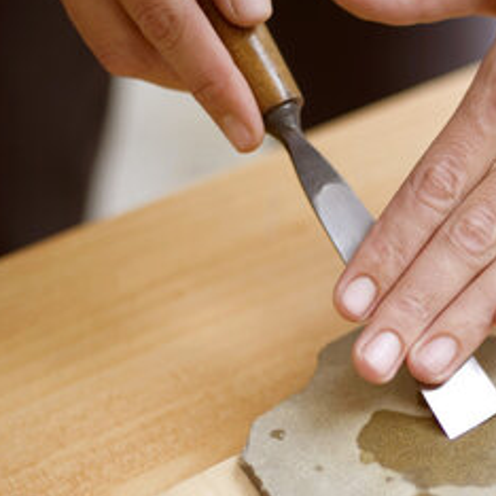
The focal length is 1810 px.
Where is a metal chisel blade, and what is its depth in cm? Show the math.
Position in the image: (346, 238)
Edge pixels: (274, 111), (477, 424)
Span in the image = √((477 − 274)² + (424 − 111)²) = 373 px
Real span ≈ 12.8 cm
Distance = focal length × real span ÷ span in the image = 1810 × 12.8 ÷ 373 = 62.1 cm
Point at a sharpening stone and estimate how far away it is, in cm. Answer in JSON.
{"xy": [433, 482], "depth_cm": 57.8}
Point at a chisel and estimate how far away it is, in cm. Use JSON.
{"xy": [312, 168], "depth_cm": 62.1}
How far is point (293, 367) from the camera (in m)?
0.64
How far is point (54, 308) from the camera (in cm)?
66.3
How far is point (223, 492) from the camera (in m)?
0.58
